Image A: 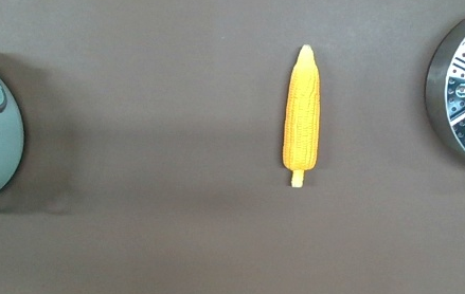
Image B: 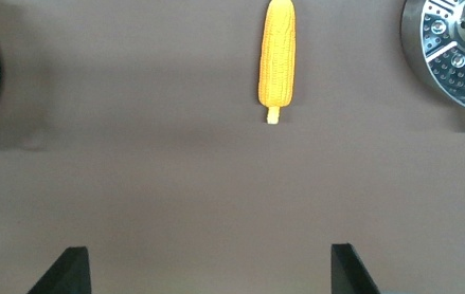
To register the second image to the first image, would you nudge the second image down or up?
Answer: down
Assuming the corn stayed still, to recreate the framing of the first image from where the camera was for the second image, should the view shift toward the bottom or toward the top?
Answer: toward the top
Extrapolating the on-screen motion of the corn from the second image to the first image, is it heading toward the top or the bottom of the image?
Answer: the bottom
